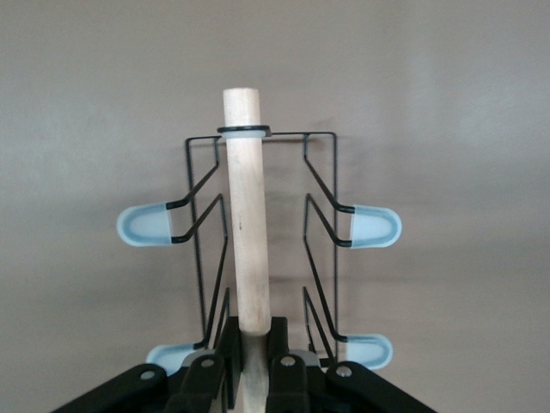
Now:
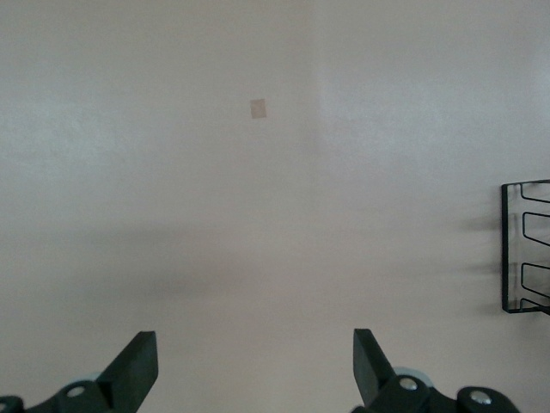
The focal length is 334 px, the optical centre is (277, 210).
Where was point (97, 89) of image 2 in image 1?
[63, 114]
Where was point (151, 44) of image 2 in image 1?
[144, 35]
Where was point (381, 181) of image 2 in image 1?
[532, 244]
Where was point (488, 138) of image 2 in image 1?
out of view
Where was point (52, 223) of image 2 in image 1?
[12, 321]
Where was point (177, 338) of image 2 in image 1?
out of view
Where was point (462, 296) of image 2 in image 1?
out of view
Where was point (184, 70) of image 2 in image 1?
[200, 77]
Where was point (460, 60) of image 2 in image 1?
out of view
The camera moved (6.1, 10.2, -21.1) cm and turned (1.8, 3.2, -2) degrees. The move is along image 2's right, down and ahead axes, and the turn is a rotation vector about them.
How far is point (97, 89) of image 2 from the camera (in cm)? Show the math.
Same point in image 1: (63, 114)
Lens distortion: small
With the camera's turn undone = (63, 114) rotated by (-1.8, -3.2, 2) degrees = (41, 114)
Parallax in x = 41 - 97 = -56 px
Pixels from centre = 41 - 277 = -236 px
Depth = (focal length × move right - pixels from centre × move ahead) / parallax = (334 × 6.1 - (-236) × (-21.1)) / (-56) = (2037.4 - 4979.6) / (-56) = -2942.2 / (-56) = 52.5 cm
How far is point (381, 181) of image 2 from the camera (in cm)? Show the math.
Same point in image 1: (532, 244)
Lens distortion: small
With the camera's turn undone = (532, 244) rotated by (-1.8, -3.2, 2) degrees = (503, 261)
Parallax in x = 503 - 381 = 122 px
Pixels from centre = 503 - 277 = 226 px
Depth = (focal length × move right - pixels from centre × move ahead) / parallax = (334 × 6.1 - 226 × (-21.1)) / 122 = (2037.4 - (-4768.6)) / 122 = 6806 / 122 = 55.8 cm
